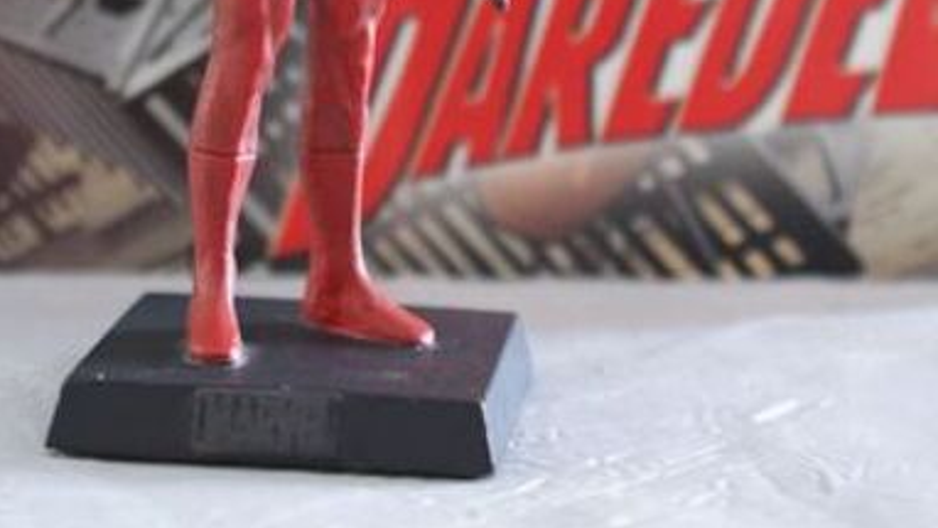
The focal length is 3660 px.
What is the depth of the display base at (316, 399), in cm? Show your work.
Edges: (69, 372), (524, 399)
Actual size ≈ 4.4 cm
Apparent size = √((524 − 69)² + (399 − 372)²) = 456 px
Depth = focal length × actual size / apparent size = 3660 × 4.4 / 456 = 35.3 cm
